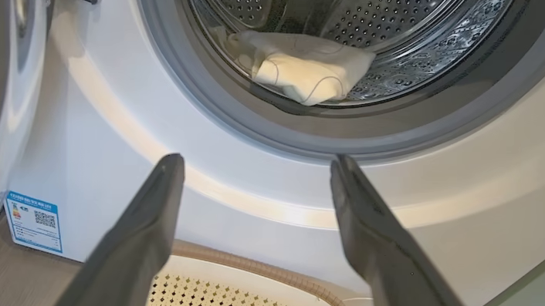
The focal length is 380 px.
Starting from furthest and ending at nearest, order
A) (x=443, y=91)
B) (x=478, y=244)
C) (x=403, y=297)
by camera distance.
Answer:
(x=478, y=244) → (x=443, y=91) → (x=403, y=297)

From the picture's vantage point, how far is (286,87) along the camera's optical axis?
368mm

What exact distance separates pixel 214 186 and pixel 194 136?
0.199 ft

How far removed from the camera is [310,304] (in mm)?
451

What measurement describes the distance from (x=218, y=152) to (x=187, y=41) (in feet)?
0.375

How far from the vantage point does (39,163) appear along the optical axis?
38.5cm

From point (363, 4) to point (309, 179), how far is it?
1.134 ft

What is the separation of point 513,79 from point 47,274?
0.579 metres

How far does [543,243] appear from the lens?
369 mm

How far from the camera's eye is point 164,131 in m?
0.348

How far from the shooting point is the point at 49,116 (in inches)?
13.27

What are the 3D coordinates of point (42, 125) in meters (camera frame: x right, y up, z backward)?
(-0.216, 0.025, -0.345)

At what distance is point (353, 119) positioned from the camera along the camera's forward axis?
0.361 metres

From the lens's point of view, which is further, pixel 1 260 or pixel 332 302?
pixel 1 260

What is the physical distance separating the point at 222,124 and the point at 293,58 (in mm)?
106

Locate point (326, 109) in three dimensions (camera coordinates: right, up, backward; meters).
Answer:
(0.055, 0.044, -0.379)

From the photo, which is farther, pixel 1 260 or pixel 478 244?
pixel 1 260

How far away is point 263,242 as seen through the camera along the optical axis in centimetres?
42.3

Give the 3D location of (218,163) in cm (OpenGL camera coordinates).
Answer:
(-5.3, -1.0, -36.9)

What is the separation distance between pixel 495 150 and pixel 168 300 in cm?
39.3

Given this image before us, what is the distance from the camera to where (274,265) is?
450 millimetres

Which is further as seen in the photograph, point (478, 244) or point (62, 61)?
point (478, 244)

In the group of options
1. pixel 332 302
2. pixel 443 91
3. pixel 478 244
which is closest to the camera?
pixel 443 91
